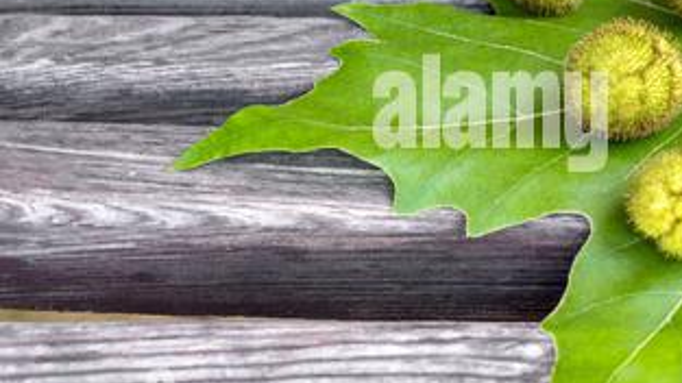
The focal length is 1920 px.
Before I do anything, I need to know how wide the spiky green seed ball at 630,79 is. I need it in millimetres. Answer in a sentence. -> Side to side, the width of the spiky green seed ball at 630,79 is about 27 millimetres.
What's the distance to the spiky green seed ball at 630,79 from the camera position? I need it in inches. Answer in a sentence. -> The depth of the spiky green seed ball at 630,79 is 16.5 inches.
